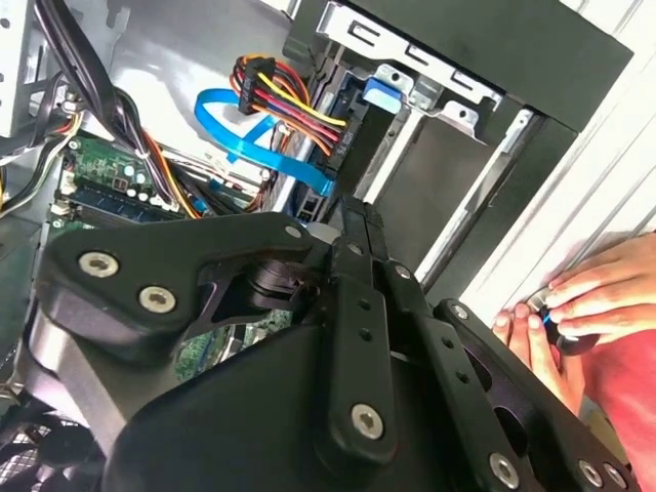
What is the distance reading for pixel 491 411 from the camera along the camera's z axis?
8.1 cm

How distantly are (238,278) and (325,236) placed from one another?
0.123 ft

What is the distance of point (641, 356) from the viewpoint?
50.9cm

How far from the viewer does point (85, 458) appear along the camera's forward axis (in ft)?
1.069

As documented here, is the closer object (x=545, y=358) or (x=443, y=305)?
(x=443, y=305)

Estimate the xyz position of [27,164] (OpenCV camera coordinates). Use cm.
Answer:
(-24.0, -6.3, 32.2)

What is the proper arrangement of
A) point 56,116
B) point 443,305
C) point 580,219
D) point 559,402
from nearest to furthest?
point 559,402 → point 443,305 → point 56,116 → point 580,219

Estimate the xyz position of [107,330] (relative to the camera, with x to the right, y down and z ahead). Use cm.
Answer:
(-3.6, 1.5, 6.7)

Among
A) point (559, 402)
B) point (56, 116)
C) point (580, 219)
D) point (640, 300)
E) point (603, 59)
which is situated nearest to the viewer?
point (559, 402)

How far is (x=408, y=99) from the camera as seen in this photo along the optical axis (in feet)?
0.598

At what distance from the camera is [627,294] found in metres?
0.371

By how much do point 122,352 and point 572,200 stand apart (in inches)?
16.98

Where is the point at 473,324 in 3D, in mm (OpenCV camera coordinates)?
(43, 24, 119)

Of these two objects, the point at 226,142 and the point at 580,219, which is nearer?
the point at 226,142

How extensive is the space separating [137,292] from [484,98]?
0.163m

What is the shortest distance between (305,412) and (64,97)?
0.949 feet

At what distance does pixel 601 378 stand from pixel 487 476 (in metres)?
0.622

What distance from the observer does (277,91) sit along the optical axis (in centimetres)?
17.9

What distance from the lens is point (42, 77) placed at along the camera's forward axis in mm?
286

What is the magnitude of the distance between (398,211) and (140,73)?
22.3cm

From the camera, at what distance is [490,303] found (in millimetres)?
448

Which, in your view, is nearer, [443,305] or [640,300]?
[443,305]

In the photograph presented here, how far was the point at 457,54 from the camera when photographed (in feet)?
0.515
